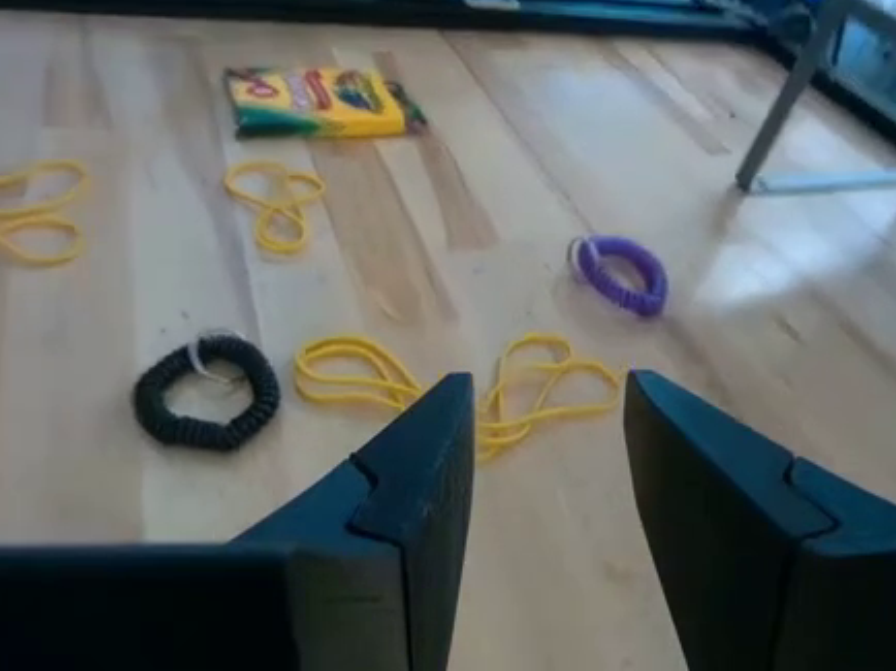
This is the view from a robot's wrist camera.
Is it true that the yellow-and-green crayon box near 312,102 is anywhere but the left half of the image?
No
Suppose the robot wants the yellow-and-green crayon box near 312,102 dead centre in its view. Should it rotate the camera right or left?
Left
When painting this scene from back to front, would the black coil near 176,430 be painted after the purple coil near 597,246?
Yes
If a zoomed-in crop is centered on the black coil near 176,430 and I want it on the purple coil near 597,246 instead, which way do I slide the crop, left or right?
Right
